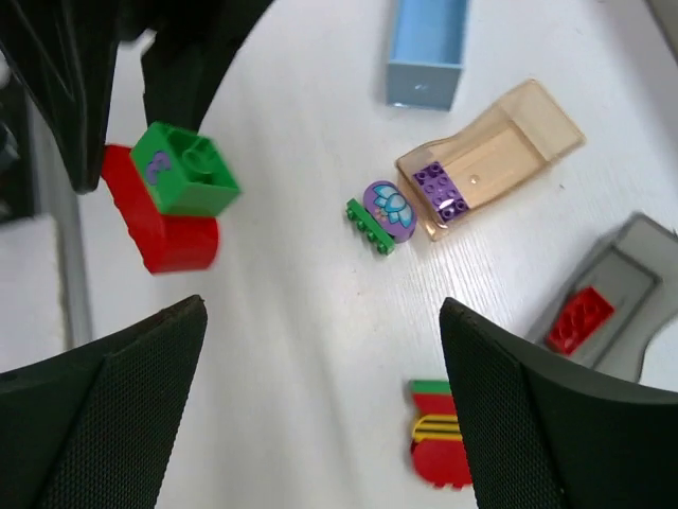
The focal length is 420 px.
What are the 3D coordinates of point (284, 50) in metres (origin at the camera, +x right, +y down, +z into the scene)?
(-0.068, -0.259, 0.508)

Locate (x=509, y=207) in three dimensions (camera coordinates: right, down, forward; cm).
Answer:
(18.0, -5.7, 43.9)

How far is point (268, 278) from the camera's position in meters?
0.45

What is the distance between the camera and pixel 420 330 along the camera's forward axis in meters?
0.42

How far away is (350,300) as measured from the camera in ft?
1.43

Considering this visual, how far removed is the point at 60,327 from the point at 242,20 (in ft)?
1.39

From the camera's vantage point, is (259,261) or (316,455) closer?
(316,455)

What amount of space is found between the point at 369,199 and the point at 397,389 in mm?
192

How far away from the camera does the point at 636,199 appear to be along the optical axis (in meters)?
0.43

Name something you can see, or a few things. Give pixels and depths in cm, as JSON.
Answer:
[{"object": "tan container", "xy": [493, 154], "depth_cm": 45.2}, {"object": "grey container", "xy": [620, 292], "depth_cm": 40.9}, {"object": "red brick", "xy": [577, 319], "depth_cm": 38.4}, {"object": "purple brick", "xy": [442, 191], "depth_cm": 42.6}]

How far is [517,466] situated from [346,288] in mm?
354

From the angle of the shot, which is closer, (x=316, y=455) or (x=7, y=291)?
(x=316, y=455)

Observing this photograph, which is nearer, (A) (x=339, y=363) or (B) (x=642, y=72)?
(A) (x=339, y=363)

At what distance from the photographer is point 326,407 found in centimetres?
41.4

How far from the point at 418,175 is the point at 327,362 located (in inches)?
8.42

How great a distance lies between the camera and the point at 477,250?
0.43 m

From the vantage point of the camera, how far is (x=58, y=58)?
0.532 ft

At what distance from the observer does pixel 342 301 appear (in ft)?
1.43
